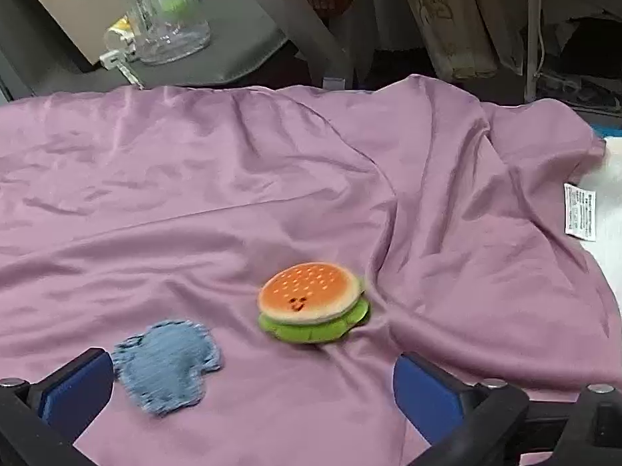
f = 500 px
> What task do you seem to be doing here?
Picking up a small object from the cloth
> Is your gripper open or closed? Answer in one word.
Open
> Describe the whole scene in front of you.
A wrinkled pinkish-purple cloth covers most of the view, with a toy burger with a smiling face and a frayed piece of blue fabric lying on it. The two jaws of my gripper, with blue pads, reach in from the bottom corners. Behind the cloth are a dark grey surface with a clear container on it and some clutter.
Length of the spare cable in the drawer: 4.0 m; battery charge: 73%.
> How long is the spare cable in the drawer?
The spare cable in the drawer is 4.0 m long.
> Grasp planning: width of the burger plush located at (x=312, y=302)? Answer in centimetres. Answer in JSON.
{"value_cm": 6.2}
